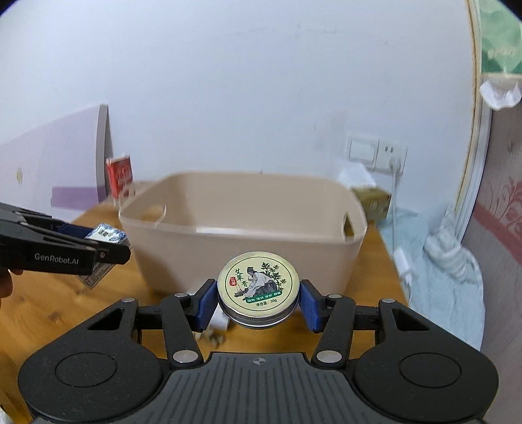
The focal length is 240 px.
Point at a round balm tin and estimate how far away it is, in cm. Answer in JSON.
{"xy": [258, 286], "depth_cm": 13.3}
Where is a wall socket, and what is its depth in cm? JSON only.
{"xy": [387, 150], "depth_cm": 56.8}
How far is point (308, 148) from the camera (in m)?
0.621
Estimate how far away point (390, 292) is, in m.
0.319
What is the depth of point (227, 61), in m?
0.543
